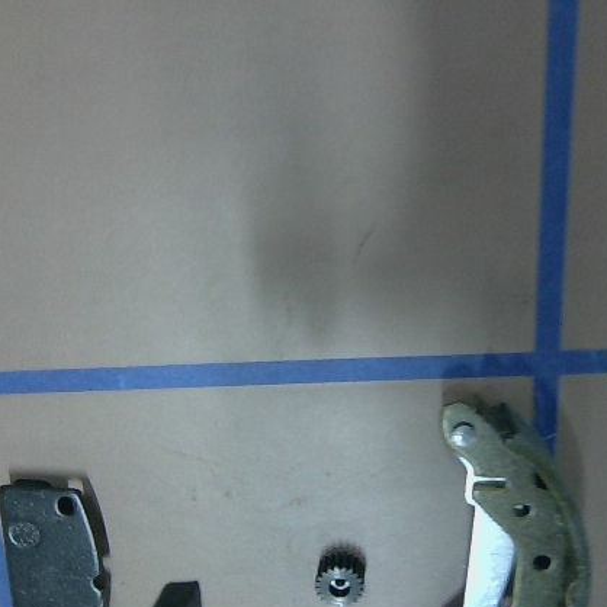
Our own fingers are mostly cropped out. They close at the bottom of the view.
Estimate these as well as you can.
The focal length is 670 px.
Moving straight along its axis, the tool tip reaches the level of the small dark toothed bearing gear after 0.13 metres.
